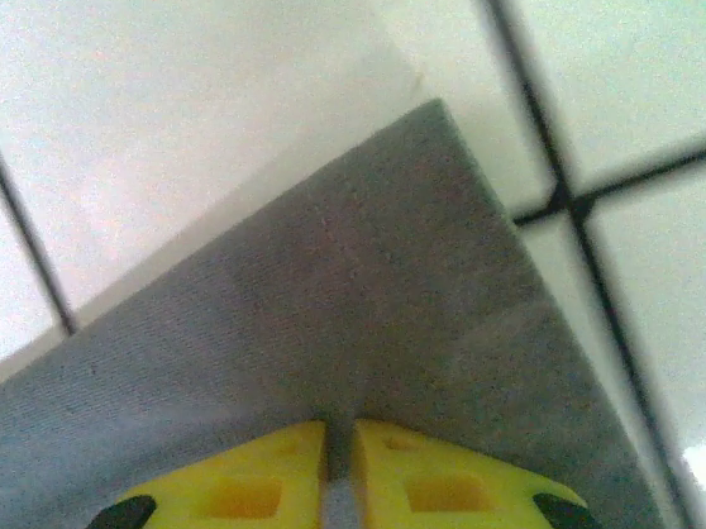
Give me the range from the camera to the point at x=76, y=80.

3.6in

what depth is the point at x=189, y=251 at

3.7in

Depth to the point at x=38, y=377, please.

3.9in

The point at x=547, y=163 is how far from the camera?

3.1in

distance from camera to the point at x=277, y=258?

3.2in

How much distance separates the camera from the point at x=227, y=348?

3.4in

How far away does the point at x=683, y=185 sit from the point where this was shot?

2.9in

